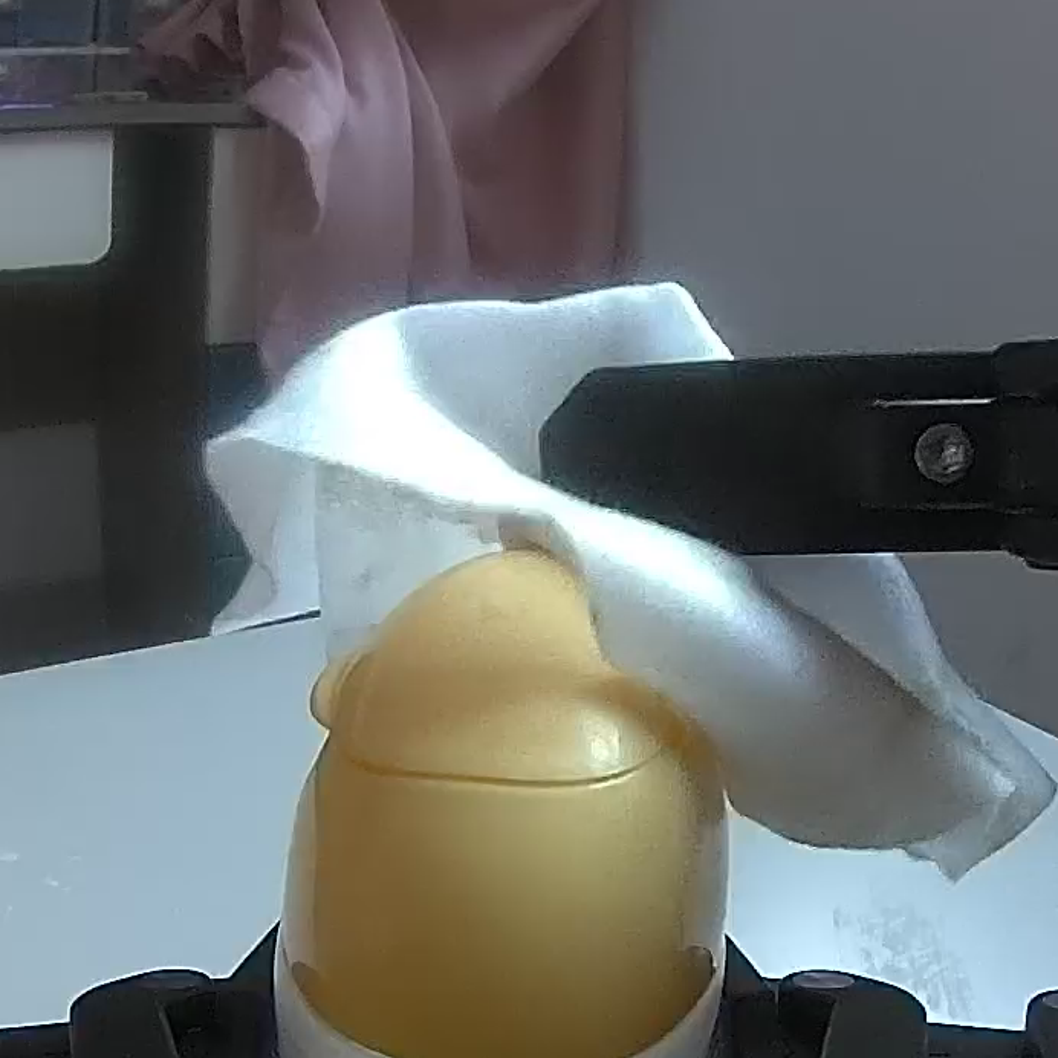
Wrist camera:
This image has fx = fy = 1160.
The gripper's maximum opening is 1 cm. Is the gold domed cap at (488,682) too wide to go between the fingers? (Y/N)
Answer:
Y
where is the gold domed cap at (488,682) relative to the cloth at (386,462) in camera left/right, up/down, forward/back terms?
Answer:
right: 1.0 cm / down: 2.1 cm / back: 1.0 cm
